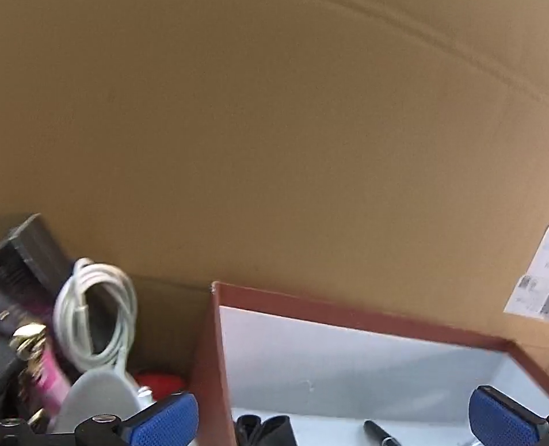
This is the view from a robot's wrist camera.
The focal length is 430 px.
| large cardboard box (x, y) | (261, 130) |
| farther from lens, point (107, 443) or point (76, 136) | Point (76, 136) |
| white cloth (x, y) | No white cloth in this image |
| point (148, 33) depth value | 25.1 cm |
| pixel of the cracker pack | Not in frame |
